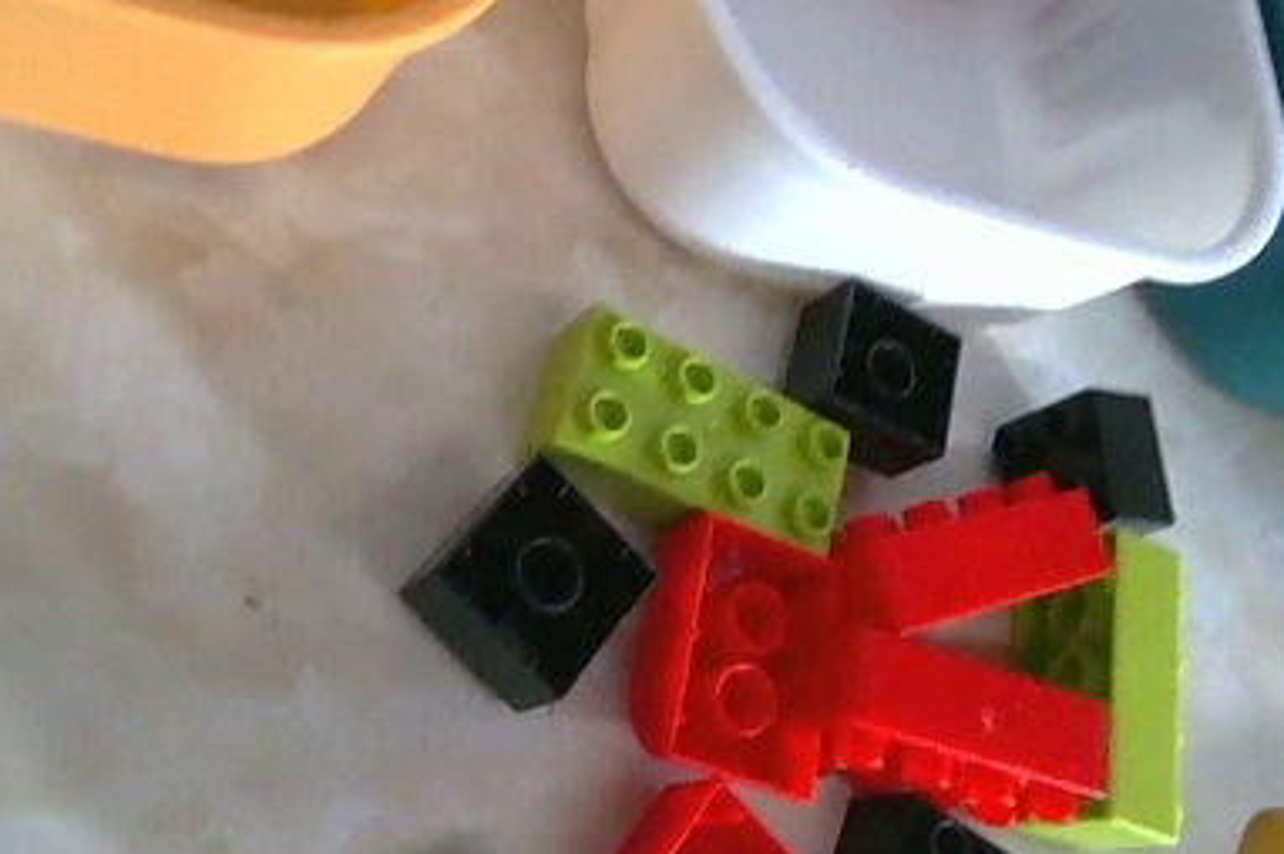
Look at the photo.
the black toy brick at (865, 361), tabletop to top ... 1 inch
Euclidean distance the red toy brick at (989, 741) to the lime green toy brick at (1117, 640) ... 2 inches
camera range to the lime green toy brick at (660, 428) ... 10 inches
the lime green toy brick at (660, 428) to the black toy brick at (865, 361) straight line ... 2 inches
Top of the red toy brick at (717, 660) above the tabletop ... 1 inch
